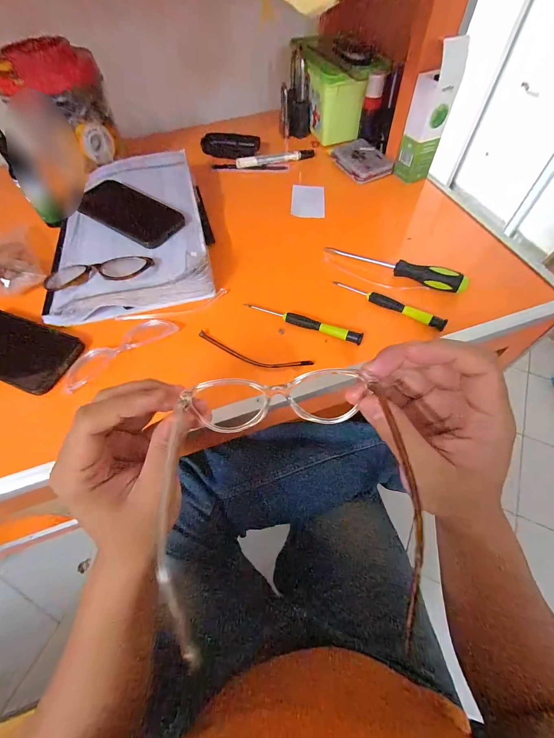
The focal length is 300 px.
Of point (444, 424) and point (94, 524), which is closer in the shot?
point (94, 524)

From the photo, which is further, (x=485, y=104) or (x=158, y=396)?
(x=485, y=104)

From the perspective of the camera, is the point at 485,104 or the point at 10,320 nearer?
the point at 10,320

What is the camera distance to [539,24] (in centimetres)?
111.1

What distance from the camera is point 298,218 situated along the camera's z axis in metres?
0.473

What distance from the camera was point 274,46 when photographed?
0.608 meters

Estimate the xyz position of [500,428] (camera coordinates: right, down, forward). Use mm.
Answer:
(132, 35, 177)

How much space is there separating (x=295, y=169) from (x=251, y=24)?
337 millimetres

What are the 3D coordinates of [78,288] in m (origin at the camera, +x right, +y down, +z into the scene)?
(-0.233, -0.095, 0.352)

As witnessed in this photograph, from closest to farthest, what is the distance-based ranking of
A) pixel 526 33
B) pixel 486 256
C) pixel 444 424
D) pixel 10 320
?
pixel 444 424, pixel 10 320, pixel 486 256, pixel 526 33

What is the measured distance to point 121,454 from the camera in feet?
0.659

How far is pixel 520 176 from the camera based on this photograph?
1.358 meters

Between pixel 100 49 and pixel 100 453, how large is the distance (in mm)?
951

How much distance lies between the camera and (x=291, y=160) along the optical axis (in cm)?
55.0

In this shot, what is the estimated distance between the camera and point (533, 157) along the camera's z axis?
128.5cm

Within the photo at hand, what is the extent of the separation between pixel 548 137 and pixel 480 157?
1.098 ft

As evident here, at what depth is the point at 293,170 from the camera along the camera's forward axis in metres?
0.531

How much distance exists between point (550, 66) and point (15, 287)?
186.8cm

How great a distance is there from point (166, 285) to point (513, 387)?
141.4cm

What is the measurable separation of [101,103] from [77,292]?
1.129 ft

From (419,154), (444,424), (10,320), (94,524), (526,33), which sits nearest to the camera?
(94,524)

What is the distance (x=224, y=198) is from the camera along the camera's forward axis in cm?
49.7

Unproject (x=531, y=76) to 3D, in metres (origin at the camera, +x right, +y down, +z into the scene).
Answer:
(1.014, -1.169, 1.197)
